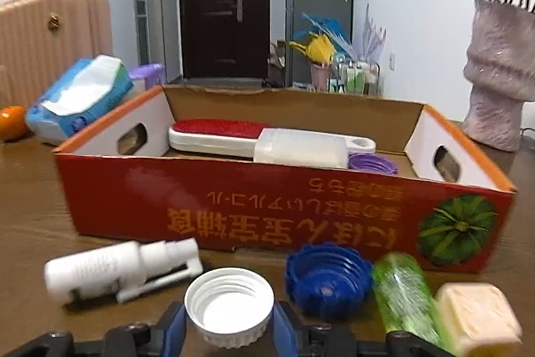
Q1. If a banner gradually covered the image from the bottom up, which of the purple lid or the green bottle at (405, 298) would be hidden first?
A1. the green bottle

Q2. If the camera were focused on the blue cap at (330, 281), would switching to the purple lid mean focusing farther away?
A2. yes

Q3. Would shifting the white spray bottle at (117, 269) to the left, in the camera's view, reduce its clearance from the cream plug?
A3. no

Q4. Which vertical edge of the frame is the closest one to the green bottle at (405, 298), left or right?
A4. right

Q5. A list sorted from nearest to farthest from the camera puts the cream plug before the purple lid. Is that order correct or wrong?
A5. correct

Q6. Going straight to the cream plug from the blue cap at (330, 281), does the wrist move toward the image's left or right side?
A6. right

